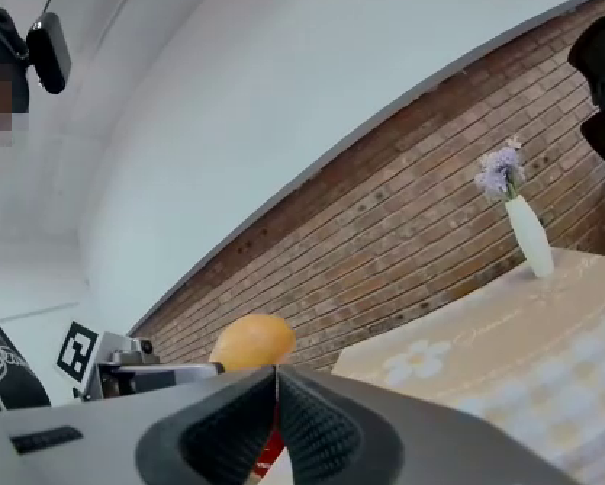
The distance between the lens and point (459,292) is 75cm.
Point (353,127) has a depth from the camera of 76cm.
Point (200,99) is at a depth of 106cm.
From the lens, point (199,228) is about 110cm away.
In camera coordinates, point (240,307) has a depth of 119cm.
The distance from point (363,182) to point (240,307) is 92cm.
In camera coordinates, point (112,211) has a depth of 159cm.
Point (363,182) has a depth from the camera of 89cm.
